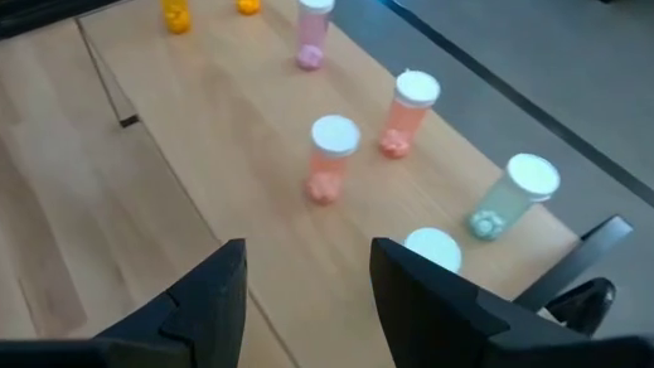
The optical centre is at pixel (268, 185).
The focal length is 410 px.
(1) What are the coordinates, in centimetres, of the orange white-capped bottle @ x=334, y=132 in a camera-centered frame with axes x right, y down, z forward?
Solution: (3.2, -2.8, 22.8)
